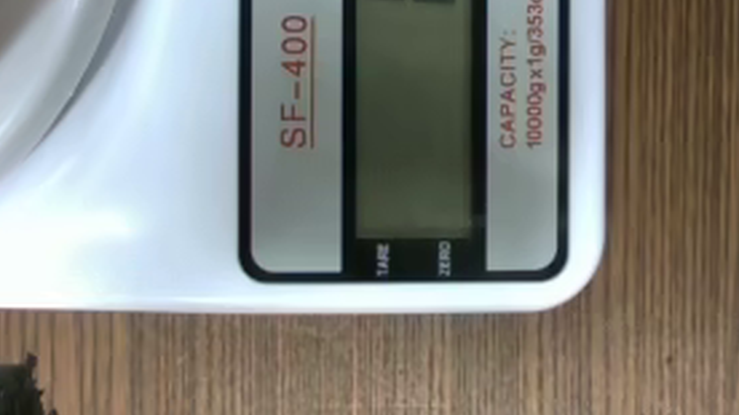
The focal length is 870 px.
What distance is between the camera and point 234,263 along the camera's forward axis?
0.152 meters

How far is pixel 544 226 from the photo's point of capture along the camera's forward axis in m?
0.148

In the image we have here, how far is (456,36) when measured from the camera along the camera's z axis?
0.145 m

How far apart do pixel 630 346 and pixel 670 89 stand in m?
0.049

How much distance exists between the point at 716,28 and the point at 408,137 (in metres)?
0.062

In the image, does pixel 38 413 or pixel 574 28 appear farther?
pixel 574 28

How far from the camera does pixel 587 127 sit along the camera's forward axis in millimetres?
146

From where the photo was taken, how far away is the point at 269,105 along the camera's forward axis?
0.148m

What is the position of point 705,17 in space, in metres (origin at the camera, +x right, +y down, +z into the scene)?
(0.063, -0.035, 0.154)

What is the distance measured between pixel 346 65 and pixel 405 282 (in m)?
0.038

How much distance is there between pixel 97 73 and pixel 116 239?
0.028 metres

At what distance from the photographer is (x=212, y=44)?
0.148 m

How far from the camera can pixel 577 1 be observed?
0.472 ft

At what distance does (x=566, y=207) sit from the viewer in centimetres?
14.8

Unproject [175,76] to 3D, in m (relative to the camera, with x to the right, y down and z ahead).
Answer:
(-0.032, -0.022, 0.149)

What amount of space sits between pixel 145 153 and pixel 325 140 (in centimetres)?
3.0

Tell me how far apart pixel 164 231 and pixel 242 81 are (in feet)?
0.093

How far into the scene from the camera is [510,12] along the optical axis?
0.145 m

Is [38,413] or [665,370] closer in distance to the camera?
[38,413]

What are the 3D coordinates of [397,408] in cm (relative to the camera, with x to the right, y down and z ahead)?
(0.6, 3.8, 17.3)
